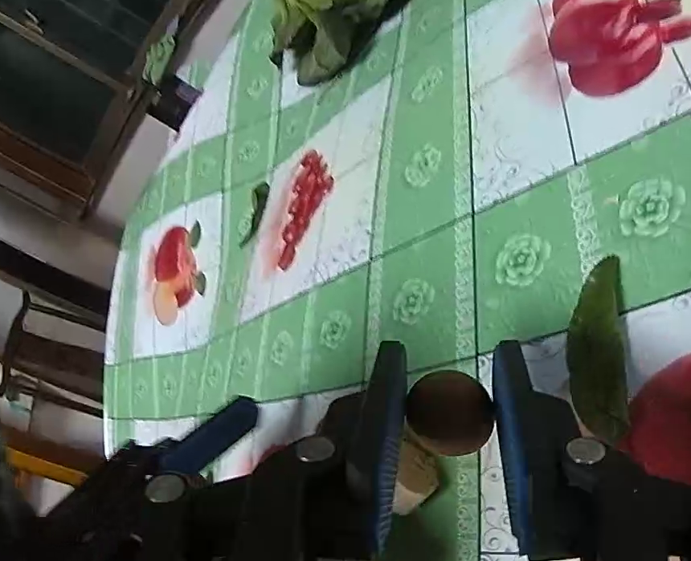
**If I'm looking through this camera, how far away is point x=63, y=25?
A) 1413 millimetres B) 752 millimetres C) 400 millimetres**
A

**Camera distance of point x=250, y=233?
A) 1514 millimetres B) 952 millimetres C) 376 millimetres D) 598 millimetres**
C

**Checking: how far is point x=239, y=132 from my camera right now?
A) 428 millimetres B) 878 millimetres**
A

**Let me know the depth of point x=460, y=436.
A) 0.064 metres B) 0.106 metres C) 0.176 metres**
B

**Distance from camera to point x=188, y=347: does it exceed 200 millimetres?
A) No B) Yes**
B

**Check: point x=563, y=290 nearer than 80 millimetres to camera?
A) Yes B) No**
B

